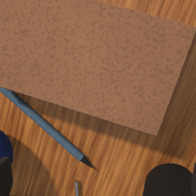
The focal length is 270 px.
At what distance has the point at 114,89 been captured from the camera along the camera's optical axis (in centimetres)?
20.2

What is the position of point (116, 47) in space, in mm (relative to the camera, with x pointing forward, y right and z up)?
(193, 13, 36)

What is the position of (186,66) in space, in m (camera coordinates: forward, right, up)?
(0.217, 0.070, 0.025)

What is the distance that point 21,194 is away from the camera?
0.278 metres

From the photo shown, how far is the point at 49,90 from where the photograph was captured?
210 mm

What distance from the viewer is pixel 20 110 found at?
252 millimetres

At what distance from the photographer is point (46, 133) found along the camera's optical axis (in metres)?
0.254

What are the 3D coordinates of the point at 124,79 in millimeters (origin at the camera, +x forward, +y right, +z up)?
(198, 19, 14)

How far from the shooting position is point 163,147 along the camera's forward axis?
239mm

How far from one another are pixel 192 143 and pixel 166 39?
0.098 metres

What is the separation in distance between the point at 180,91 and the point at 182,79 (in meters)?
0.010

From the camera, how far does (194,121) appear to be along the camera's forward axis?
0.228m

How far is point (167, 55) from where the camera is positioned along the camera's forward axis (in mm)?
189

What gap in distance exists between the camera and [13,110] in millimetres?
253
